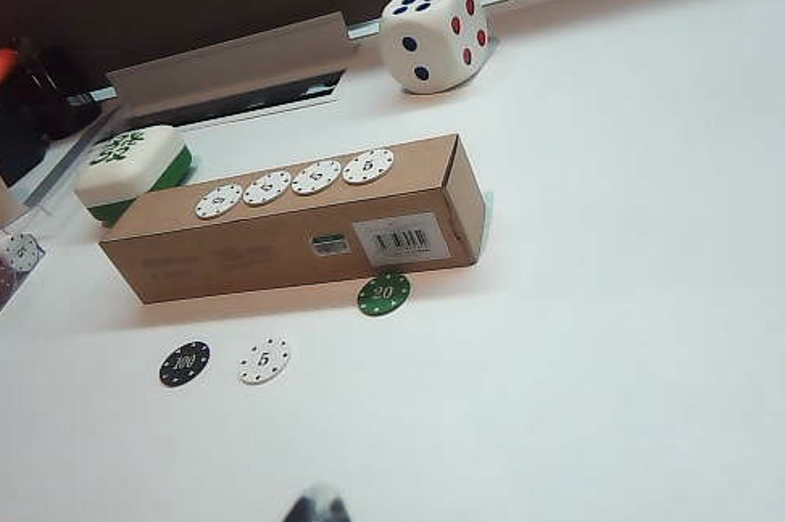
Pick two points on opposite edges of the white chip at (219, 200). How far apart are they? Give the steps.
Real size: about 3.7 cm
Endpoints: (195, 213), (240, 190)
Size in pixels = sqrt((240 - 195)^2 + (213 - 190)^2) = 51 px
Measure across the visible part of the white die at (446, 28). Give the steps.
Real size: about 10.6 cm
Endpoints: (384, 60), (482, 11)
Size in pixels = sqrt((482 - 384)^2 + (60 - 11)^2) = 110 px
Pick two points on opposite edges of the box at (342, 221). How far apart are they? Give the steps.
Real size: about 29.8 cm
Endpoints: (115, 265), (481, 195)
Size in pixels = sqrt((481 - 115)^2 + (265 - 195)^2) = 373 px
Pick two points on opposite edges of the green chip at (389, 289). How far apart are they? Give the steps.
Real size: about 3.9 cm
Endpoints: (360, 310), (407, 278)
Size in pixels = sqrt((407 - 360)^2 + (310 - 278)^2) = 57 px
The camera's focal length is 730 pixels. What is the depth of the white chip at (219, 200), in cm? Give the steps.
Depth = focal length * real size / size in pixels = 730 * 3.7 / 51 = 53.0 cm
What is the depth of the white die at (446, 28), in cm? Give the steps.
Depth = focal length * real size / size in pixels = 730 * 10.6 / 110 = 70.3 cm
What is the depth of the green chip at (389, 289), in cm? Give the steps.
Depth = focal length * real size / size in pixels = 730 * 3.9 / 57 = 49.9 cm
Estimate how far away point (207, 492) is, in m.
0.427
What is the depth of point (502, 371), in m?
0.415
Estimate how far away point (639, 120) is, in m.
0.556
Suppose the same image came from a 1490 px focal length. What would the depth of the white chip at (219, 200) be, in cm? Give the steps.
Depth = focal length * real size / size in pixels = 1490 * 3.7 / 51 = 108.1 cm
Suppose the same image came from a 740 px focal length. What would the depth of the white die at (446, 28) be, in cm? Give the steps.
Depth = focal length * real size / size in pixels = 740 * 10.6 / 110 = 71.3 cm
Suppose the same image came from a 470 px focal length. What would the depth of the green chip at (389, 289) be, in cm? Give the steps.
Depth = focal length * real size / size in pixels = 470 * 3.9 / 57 = 32.2 cm
